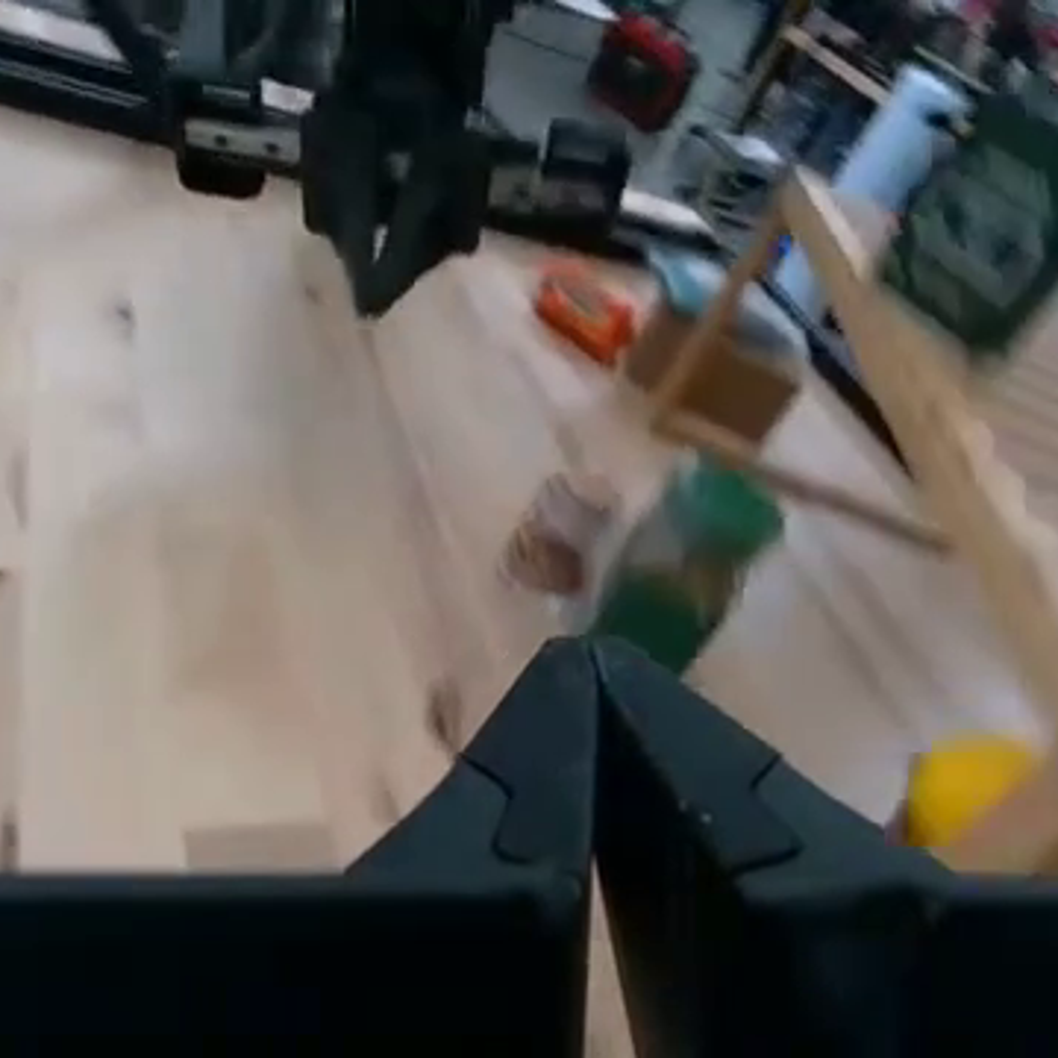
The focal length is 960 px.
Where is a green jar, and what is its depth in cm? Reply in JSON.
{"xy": [695, 545], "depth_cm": 32.7}
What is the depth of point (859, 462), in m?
0.68
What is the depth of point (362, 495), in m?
0.43
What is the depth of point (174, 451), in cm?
39.9
